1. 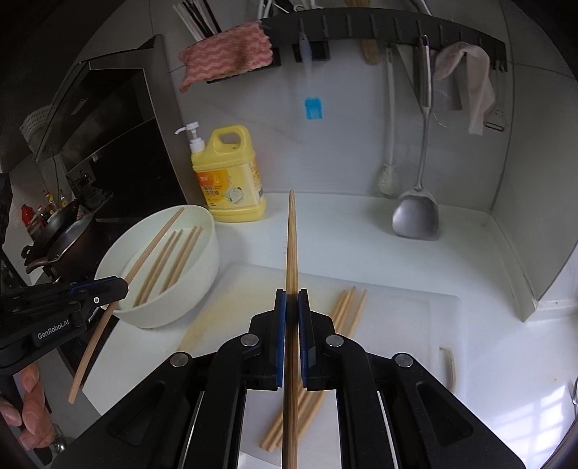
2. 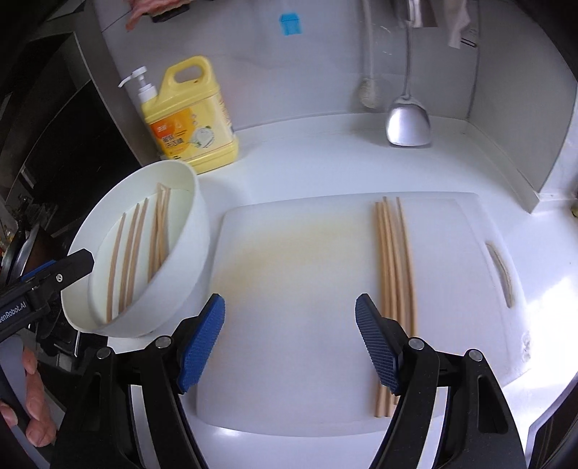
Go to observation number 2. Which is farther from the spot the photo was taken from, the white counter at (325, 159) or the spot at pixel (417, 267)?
white counter at (325, 159)

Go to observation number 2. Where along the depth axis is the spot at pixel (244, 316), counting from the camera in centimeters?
21.6

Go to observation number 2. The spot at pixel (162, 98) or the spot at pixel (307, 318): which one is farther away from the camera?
spot at pixel (162, 98)

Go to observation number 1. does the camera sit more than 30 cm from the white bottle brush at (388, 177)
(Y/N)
Y

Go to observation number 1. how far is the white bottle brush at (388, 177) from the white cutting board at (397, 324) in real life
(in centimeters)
28.5

